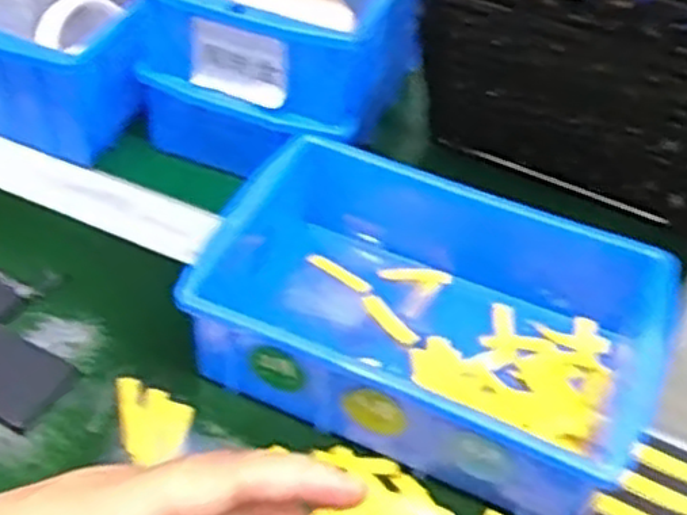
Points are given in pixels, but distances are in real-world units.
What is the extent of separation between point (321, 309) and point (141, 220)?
0.131m

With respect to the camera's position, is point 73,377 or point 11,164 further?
point 11,164

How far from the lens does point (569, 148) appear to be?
52.7cm

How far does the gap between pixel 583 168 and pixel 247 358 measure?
0.262m

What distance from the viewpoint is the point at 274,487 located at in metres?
0.262

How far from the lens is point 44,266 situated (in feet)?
1.510

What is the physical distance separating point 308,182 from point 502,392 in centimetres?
15.0

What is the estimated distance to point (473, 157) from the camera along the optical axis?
566 mm

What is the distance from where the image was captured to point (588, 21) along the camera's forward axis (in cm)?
39.0

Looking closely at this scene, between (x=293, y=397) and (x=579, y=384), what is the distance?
5.50 inches

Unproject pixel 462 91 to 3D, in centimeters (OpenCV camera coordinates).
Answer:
(6.8, -9.5, 50.3)

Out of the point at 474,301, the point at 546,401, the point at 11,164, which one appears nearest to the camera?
the point at 546,401

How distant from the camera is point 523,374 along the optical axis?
0.431m

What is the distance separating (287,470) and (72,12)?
34.1cm

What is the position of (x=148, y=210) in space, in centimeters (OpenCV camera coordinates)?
(-11.7, -2.8, 51.6)

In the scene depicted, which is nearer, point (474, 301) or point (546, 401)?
point (546, 401)

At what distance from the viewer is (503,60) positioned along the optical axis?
1.483 feet

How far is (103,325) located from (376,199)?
16.4 centimetres

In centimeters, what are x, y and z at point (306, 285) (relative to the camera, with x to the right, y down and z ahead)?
(-2.0, 1.5, 46.6)

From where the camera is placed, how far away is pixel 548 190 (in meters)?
0.562

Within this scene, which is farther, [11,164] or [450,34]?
[11,164]

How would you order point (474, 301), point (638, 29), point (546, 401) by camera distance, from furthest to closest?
1. point (474, 301)
2. point (546, 401)
3. point (638, 29)

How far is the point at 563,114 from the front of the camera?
1.611 ft
